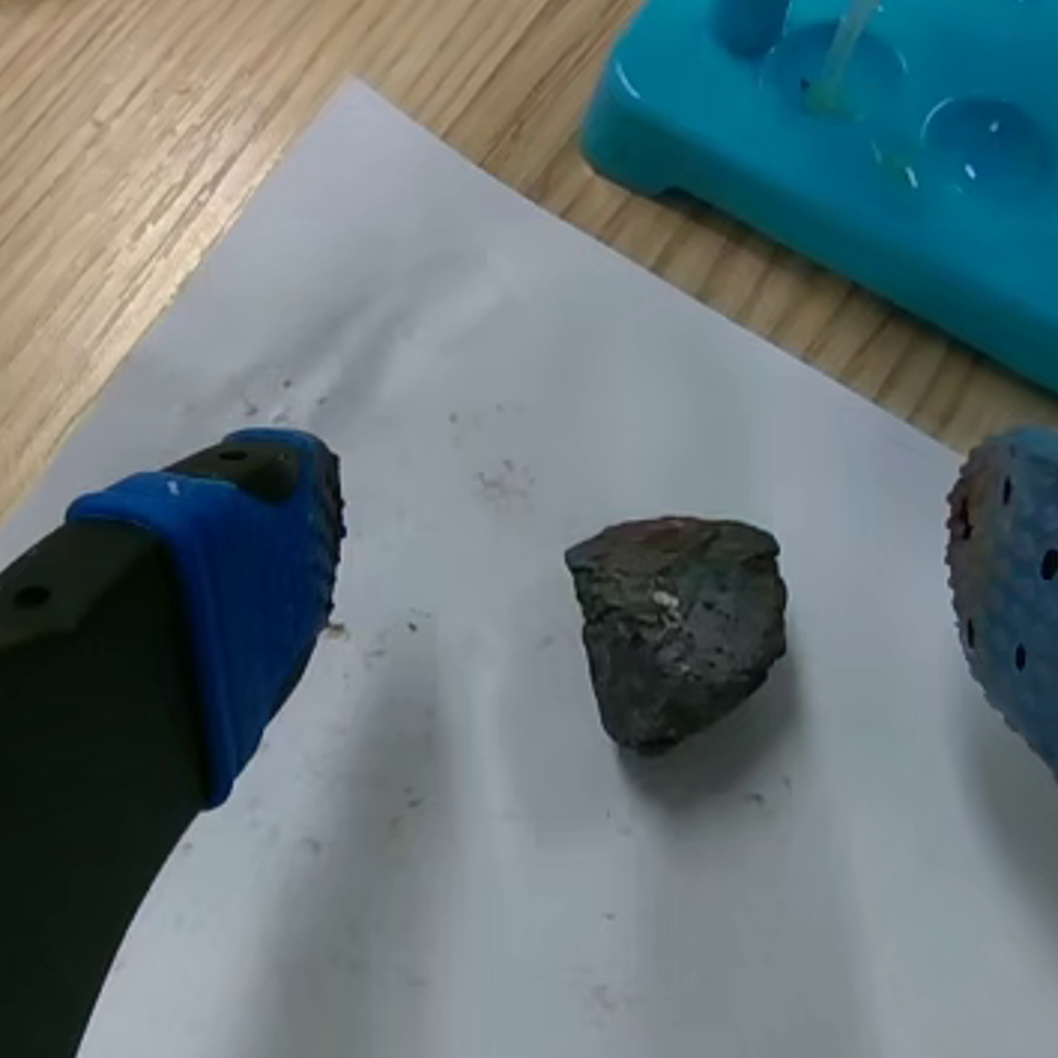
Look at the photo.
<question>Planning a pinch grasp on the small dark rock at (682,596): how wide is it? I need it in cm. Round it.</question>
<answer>2 centimeters.</answer>
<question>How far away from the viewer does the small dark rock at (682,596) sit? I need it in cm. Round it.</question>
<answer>12 centimeters.</answer>
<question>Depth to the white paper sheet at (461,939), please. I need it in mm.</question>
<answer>127 millimeters.</answer>
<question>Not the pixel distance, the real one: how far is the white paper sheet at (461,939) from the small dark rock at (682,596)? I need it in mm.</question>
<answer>44 millimeters.</answer>
